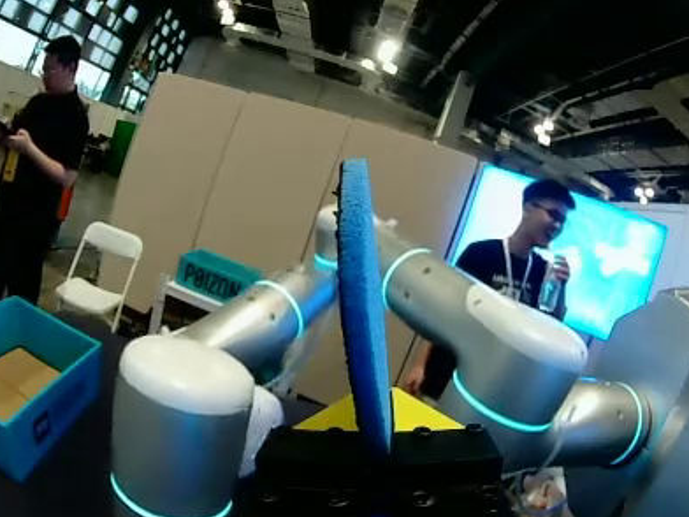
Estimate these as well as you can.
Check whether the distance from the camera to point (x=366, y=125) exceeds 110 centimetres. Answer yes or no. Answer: yes
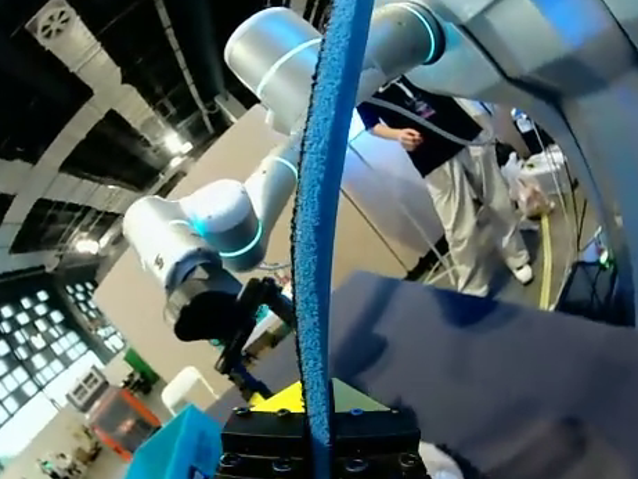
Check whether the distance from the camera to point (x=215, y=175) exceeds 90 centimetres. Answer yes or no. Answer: yes
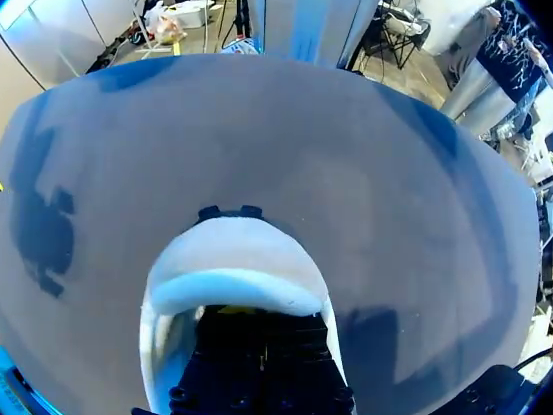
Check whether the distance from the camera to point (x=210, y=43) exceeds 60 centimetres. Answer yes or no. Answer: yes
